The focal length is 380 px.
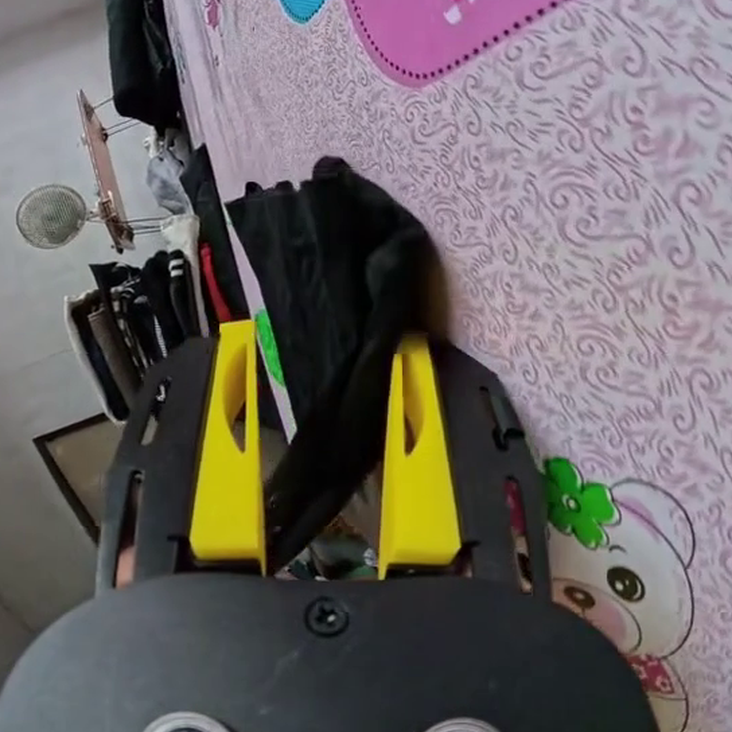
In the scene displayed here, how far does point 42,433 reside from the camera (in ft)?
5.128

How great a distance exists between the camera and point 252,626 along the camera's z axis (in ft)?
0.148

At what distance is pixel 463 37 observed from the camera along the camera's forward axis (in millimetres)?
68

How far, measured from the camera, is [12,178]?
3.718 feet

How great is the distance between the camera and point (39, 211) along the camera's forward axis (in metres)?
0.764

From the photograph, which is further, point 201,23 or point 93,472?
point 93,472

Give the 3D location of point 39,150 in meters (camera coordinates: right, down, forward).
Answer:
(-1.532, -0.991, 1.158)

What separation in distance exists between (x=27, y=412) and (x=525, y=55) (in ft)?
7.651

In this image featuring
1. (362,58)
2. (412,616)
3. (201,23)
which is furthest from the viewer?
(201,23)

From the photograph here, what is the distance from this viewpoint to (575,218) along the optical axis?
2.77 inches

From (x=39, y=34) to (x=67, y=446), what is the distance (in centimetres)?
222.8

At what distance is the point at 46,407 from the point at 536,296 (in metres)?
2.258

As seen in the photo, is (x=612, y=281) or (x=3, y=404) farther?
(x=3, y=404)

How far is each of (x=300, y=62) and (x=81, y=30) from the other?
2.194 m

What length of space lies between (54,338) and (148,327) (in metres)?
1.153

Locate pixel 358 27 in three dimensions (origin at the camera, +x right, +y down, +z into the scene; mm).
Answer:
(1, -114, 96)

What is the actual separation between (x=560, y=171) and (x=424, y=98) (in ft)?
0.160

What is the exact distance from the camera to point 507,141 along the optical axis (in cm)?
7.6

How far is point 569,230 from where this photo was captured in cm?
7.3

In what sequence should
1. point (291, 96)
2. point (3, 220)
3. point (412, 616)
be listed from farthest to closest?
1. point (3, 220)
2. point (291, 96)
3. point (412, 616)

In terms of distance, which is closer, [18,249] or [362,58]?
[362,58]

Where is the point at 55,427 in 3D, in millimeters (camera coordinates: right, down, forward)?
(-1646, 382, 1595)

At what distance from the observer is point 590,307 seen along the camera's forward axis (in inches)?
3.02
